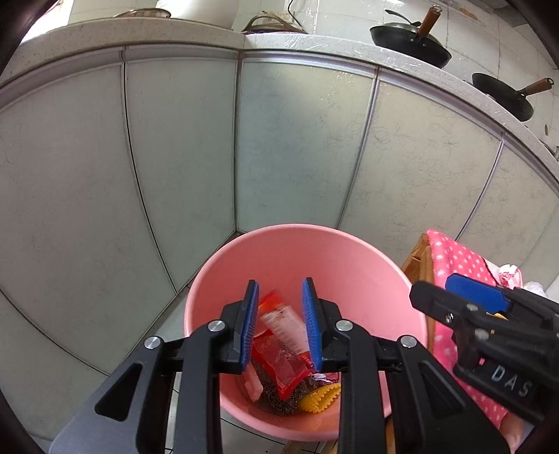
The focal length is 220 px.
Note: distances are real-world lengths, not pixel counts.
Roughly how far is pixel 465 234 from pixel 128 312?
3.162 feet

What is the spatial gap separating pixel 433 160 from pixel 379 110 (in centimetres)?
19.0

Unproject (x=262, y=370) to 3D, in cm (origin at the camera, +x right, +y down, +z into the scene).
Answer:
(-2.5, 20.2, 26.3)

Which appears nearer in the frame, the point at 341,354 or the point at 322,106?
the point at 341,354

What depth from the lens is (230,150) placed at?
2.044 feet

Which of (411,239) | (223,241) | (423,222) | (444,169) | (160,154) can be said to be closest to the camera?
(160,154)

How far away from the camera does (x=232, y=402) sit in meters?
0.10

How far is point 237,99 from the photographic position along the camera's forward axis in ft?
1.77

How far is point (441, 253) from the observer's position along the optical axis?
0.21 metres

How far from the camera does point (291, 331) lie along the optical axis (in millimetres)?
278

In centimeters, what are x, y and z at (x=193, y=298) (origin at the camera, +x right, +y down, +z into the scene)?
(-7.1, 5.6, 16.1)

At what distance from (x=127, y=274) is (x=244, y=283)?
0.33 m

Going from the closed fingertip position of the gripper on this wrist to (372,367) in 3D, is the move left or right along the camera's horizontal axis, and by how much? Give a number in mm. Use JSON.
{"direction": "right", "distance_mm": 30}

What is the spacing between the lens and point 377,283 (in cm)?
22.9

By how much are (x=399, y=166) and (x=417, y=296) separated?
1.583 ft

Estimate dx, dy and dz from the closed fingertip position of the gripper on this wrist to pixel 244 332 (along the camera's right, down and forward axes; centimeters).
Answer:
(-1.4, 0.7, -5.1)

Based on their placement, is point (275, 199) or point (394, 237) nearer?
point (394, 237)

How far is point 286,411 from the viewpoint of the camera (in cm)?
22.1

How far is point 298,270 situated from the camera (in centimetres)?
27.8

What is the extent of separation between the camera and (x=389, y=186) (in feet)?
1.72

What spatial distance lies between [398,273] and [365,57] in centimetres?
47.1

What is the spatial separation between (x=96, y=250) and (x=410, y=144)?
2.385ft

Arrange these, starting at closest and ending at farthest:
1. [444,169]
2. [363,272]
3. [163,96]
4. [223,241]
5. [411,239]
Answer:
[363,272]
[163,96]
[444,169]
[411,239]
[223,241]

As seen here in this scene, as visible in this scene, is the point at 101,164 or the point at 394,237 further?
the point at 394,237

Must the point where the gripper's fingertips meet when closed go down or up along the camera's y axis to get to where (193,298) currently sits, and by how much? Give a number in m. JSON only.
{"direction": "down", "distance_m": 0.021}

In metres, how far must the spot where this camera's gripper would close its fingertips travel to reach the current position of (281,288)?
0.17

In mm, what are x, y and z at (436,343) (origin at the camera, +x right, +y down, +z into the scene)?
(138, 100, 133)
